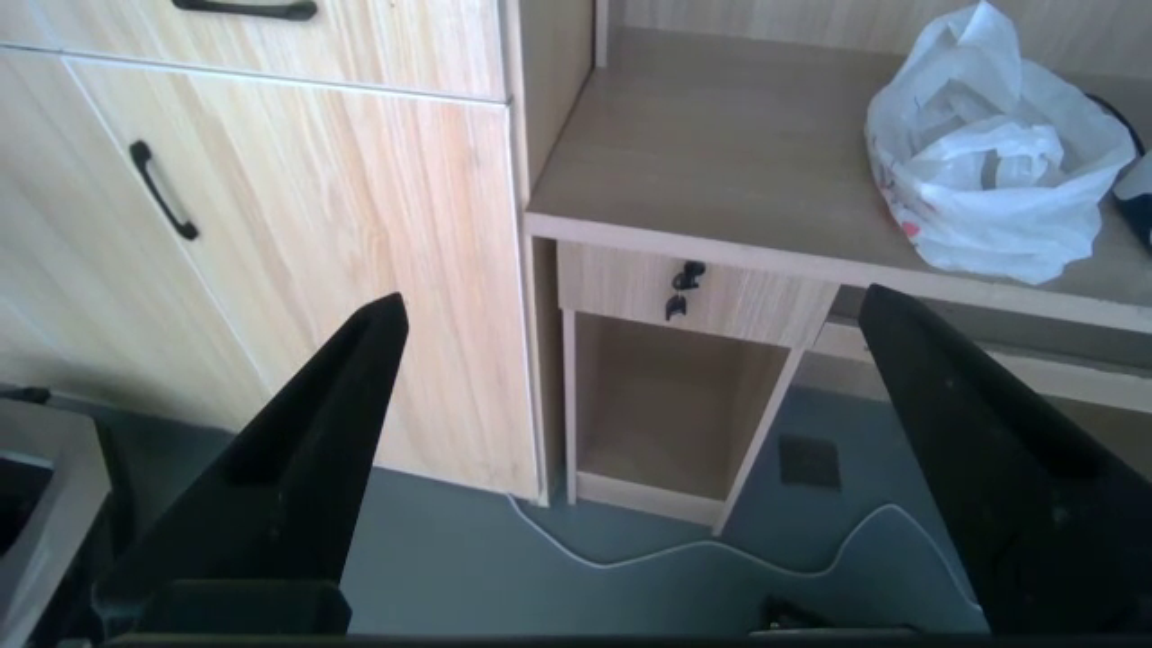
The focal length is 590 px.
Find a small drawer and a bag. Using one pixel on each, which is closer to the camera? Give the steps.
Small drawer: pixel (749, 305), depth ≈ 63.2 cm
Bag: pixel (998, 152), depth ≈ 49.0 cm
Depths: 49.0 < 63.2
Answer: bag
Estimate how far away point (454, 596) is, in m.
1.006
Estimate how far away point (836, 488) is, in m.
1.126
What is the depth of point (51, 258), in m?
0.802
